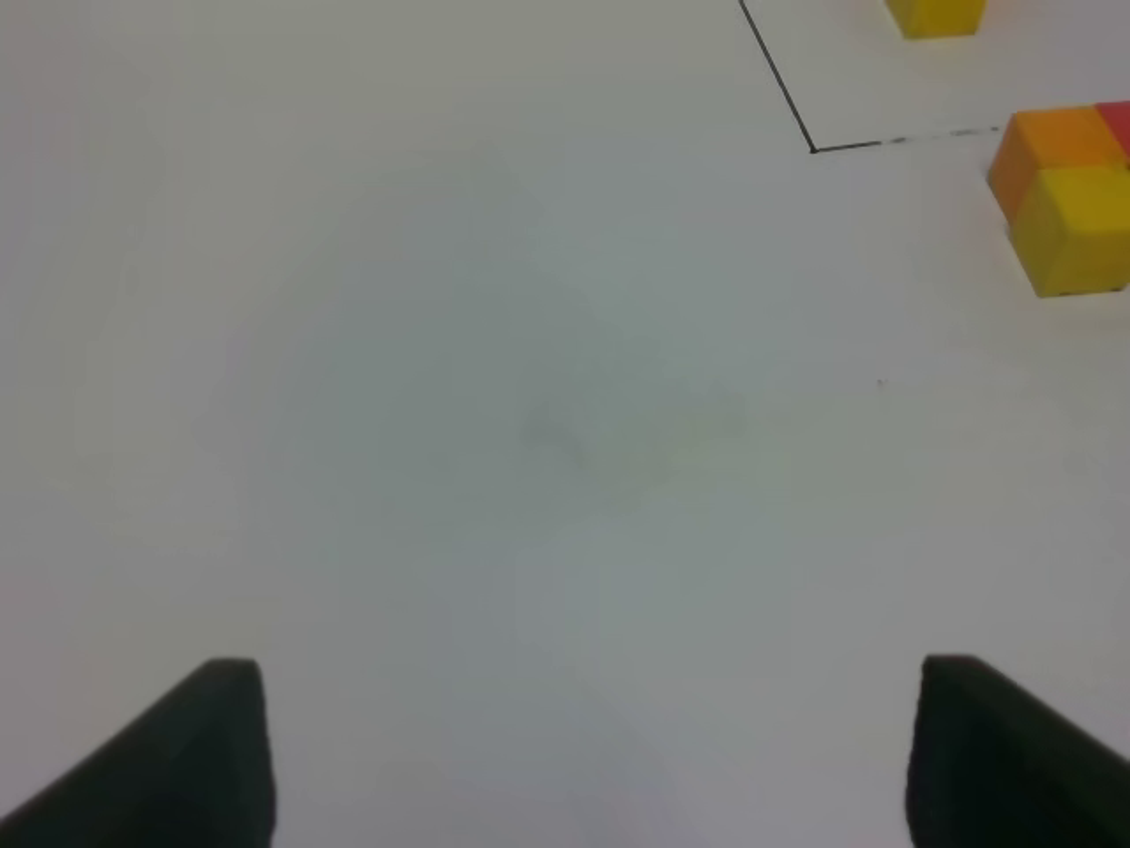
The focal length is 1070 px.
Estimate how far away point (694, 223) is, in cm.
50.4
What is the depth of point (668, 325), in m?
0.467
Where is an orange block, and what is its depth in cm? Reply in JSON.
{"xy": [1053, 136], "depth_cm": 47.9}
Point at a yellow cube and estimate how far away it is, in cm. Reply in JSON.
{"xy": [1072, 219], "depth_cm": 45.1}
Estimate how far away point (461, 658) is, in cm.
37.9
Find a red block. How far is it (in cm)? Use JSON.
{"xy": [1116, 113], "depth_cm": 48.5}
